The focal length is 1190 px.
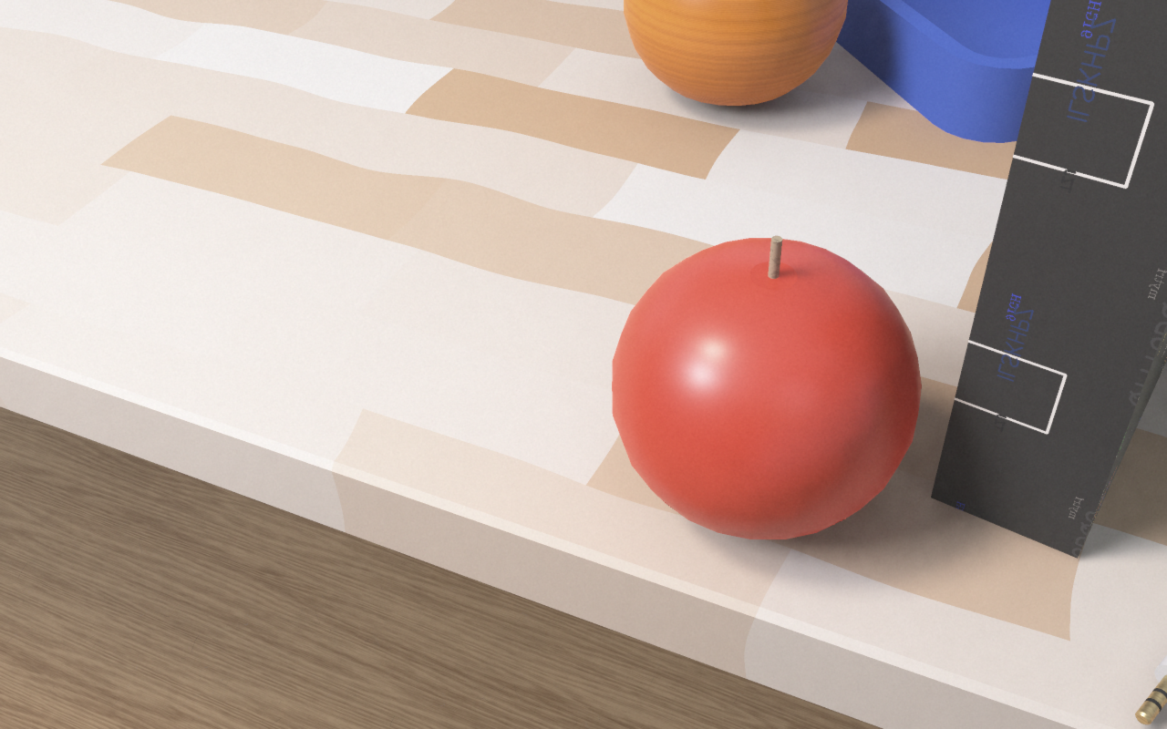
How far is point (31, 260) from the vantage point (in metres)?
0.402

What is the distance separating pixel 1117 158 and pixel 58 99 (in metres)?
0.414

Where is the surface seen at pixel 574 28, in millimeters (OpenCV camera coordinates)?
(-4, -147, 520)

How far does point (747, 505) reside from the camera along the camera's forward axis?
0.268m

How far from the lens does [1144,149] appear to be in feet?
0.739

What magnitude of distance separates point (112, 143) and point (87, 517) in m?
1.054

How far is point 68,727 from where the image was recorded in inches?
46.72

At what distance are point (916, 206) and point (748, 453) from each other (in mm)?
186

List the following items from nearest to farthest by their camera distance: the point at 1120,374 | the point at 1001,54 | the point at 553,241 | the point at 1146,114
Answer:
the point at 1146,114 < the point at 1120,374 < the point at 553,241 < the point at 1001,54

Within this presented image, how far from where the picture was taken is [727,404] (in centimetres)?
25.8

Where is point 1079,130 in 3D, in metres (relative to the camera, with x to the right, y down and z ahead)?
(0.096, -0.045, 0.230)

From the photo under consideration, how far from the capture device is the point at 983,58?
42.6 cm

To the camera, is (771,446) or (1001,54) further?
(1001,54)

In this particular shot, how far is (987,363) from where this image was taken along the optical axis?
274 millimetres

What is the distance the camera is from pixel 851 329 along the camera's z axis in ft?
0.863

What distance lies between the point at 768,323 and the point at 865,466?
39mm

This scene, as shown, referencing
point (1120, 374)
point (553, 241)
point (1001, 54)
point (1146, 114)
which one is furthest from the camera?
point (1001, 54)

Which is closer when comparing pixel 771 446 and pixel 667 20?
pixel 771 446

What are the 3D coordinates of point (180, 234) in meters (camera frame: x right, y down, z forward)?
(-0.140, -0.045, 0.411)

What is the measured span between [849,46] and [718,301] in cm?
26.8

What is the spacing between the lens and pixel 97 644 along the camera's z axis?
126.1 cm

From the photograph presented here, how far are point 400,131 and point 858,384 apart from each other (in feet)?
0.840
